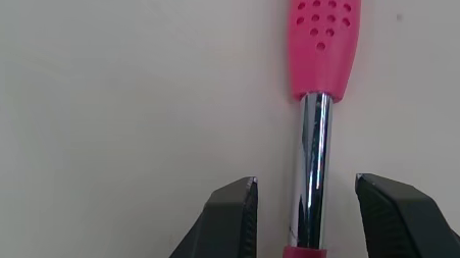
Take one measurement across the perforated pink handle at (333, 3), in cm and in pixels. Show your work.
Real size ≈ 2.0 cm
Endpoints: (292, 1), (360, 5)
Apparent size = sqrt((360 - 292)^2 + (5 - 1)^2) = 68 px
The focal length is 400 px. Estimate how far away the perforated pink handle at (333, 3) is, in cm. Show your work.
Distance = focal length * real size / apparent size = 400 * 2.0 / 68 = 11.8 cm
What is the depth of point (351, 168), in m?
0.114
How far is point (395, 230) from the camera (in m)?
0.071
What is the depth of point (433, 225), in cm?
6.7
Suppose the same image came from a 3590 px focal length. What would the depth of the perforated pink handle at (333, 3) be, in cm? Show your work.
Distance = focal length * real size / apparent size = 3590 * 2.0 / 68 = 105.6 cm
